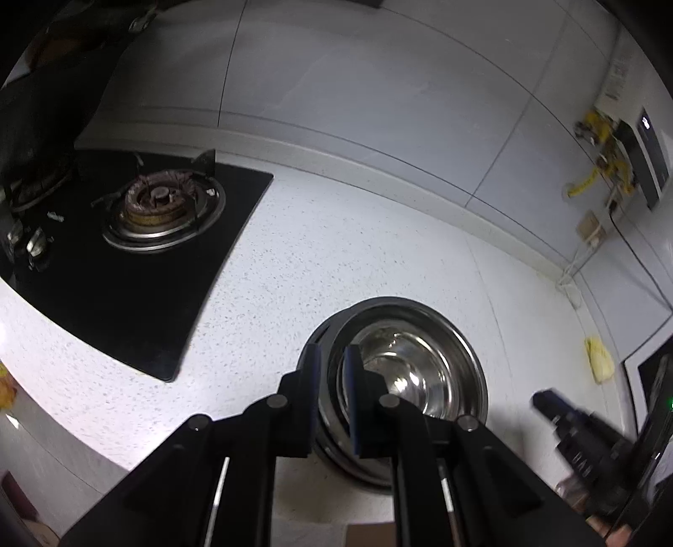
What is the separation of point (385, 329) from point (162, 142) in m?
0.611

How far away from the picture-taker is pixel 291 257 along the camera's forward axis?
33.4cm

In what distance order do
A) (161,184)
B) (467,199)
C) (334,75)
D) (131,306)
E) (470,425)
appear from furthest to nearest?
(467,199)
(334,75)
(161,184)
(131,306)
(470,425)

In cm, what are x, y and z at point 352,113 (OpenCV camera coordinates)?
(3.7, -32.4, 41.7)

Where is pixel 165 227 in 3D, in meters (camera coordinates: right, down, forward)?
(-0.218, -0.072, 0.280)

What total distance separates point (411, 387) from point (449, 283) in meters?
0.226

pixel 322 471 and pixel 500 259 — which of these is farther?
pixel 500 259

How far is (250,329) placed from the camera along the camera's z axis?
25.1 centimetres

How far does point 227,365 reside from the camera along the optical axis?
0.719 ft

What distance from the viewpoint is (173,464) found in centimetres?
4.5

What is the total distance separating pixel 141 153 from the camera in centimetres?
39.1

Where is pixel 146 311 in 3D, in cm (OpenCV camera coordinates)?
(-19.2, 2.9, 21.5)

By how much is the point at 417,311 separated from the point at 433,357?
53 mm

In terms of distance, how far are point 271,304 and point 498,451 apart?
257 millimetres

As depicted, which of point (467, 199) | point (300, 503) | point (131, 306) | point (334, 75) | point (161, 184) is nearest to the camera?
point (300, 503)

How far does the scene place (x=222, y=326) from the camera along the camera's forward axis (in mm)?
243

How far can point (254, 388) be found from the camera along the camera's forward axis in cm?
21.4

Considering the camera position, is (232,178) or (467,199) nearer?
(232,178)

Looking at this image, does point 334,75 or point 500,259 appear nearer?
point 334,75

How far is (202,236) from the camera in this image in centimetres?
30.1

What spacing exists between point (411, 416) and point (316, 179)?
1.626 feet

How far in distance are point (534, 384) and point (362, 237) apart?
0.399 meters

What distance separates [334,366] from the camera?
19.2 centimetres
